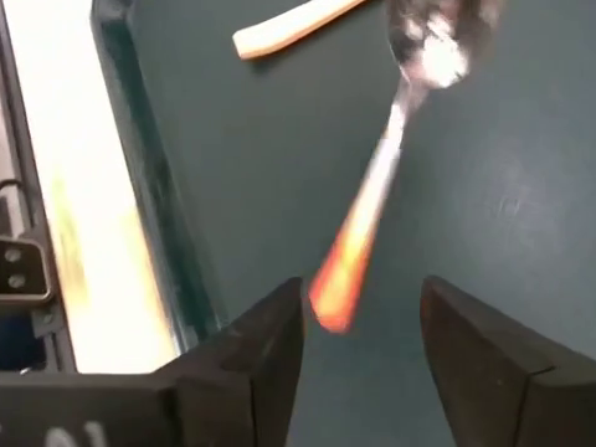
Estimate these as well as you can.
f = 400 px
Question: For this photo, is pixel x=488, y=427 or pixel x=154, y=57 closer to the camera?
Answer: The nearer one is pixel x=488, y=427.

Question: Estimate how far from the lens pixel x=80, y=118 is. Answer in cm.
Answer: Maybe 32.9 cm.

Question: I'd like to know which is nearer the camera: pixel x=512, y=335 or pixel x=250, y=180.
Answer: Pixel x=512, y=335.

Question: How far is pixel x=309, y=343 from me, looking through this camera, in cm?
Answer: That's 23.8 cm.

